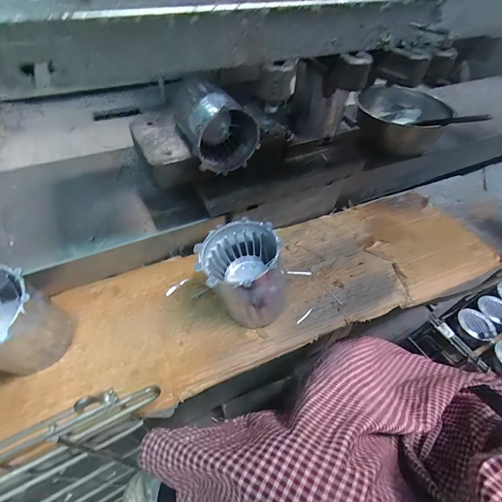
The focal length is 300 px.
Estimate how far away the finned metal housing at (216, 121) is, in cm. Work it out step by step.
Edge pixels: (191, 79), (239, 168)
True size ≈ 15.0 cm
Size in pixels = √((239 - 191)² + (168 - 79)²) = 101 px
Depth = focal length · true size / size in pixels = 300 · 15.0 / 101 = 44.6 cm
